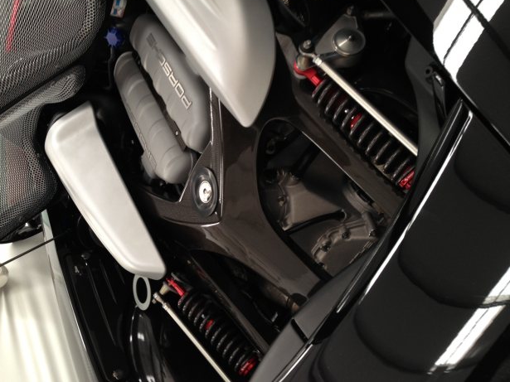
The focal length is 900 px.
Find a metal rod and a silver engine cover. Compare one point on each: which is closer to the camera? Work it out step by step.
Metal rod: at (364, 103), depth ≈ 217.8 cm
Silver engine cover: at (173, 81), depth ≈ 262.1 cm
Depths: 217.8 < 262.1
Closer to the camera: metal rod
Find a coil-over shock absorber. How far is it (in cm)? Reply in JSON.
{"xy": [362, 130], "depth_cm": 223.0}
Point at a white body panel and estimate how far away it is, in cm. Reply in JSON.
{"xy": [100, 192], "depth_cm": 288.2}
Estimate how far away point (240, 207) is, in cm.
250.4
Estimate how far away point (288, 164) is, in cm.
262.1
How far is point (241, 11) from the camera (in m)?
2.27
